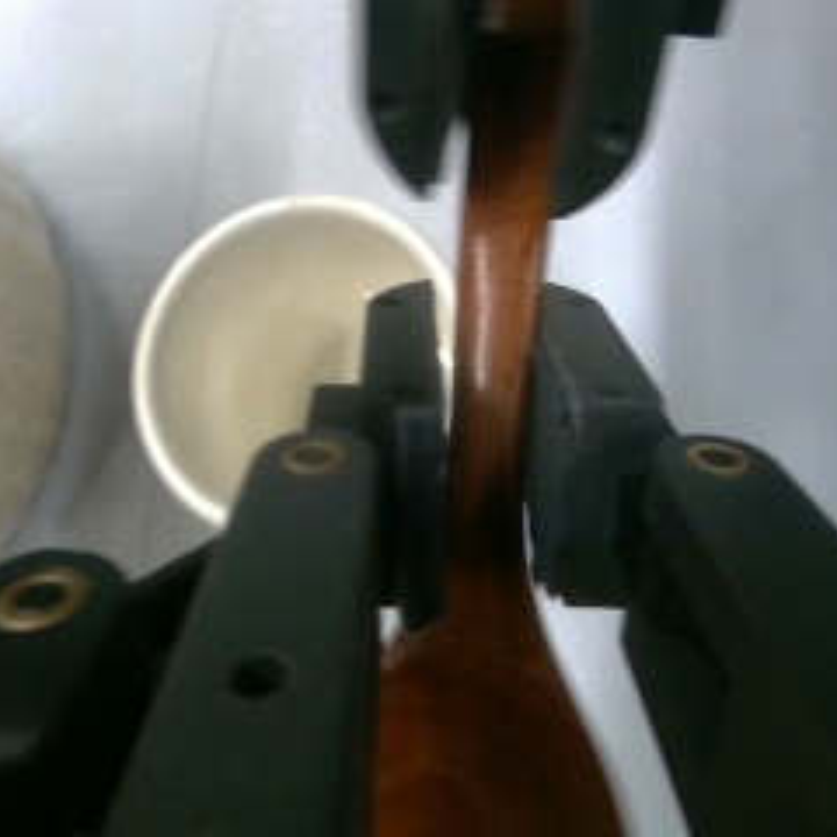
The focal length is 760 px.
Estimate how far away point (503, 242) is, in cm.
9.0
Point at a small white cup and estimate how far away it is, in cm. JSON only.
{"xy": [263, 340], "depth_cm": 16.7}
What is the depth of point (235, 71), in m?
0.228
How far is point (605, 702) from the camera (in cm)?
17.8
